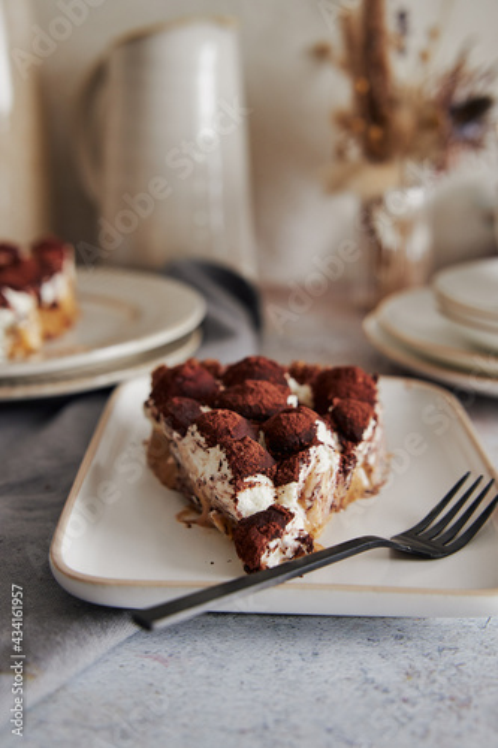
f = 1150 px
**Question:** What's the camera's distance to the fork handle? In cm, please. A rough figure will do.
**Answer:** 45

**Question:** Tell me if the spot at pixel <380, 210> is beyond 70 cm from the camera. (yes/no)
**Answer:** Yes.

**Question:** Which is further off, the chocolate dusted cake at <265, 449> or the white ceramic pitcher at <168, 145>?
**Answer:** white ceramic pitcher

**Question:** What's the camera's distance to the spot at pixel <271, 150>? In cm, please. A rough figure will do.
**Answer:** 101

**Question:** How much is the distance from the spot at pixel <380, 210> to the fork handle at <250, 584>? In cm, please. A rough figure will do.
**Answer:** 52

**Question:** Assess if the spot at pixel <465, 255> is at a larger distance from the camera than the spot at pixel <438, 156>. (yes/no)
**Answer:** Yes.

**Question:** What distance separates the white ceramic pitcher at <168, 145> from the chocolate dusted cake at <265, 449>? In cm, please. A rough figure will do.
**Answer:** 46

